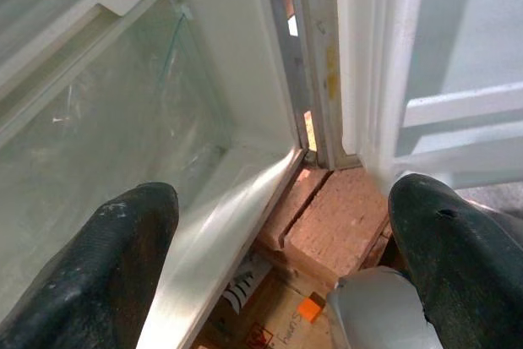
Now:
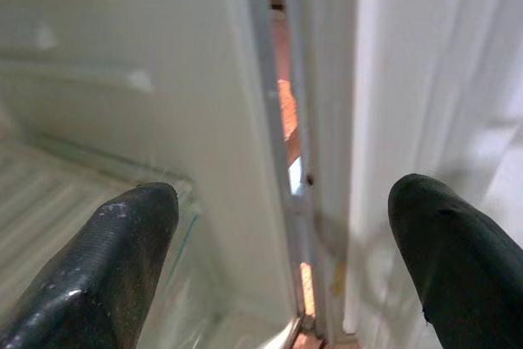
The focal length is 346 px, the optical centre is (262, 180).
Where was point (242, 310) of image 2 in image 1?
[244, 142]
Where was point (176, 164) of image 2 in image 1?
out of view
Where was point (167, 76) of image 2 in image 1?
out of view
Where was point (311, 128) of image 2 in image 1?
out of view
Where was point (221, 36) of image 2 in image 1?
out of view
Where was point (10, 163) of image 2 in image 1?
out of view
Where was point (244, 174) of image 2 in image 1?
out of view
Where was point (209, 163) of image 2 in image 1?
out of view
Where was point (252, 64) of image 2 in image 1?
out of view
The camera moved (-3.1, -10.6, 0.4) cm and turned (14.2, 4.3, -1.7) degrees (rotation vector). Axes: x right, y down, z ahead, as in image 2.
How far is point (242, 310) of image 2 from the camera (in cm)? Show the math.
In image 1: (244, 142)
Lens distortion: small
Corrected for the turn = (244, 142) rotated by (-14.2, -4.3, 1.7) degrees = (217, 227)
Shift in y = 227 − 310 = -83 px
Pixels from centre = 227 − 180 = 47 px
Depth = (focal length × move down − pixels from centre × move ahead) / shift = (346 × (-10.6) − 47 × 0.4) / (-83) = (-3667.6 − 18.8) / (-83) = -3686.4 / (-83) = 44.4 cm
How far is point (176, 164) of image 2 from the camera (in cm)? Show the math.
In image 1: out of view, so can't triangulate
Depth by eye ≈ 30.0 cm
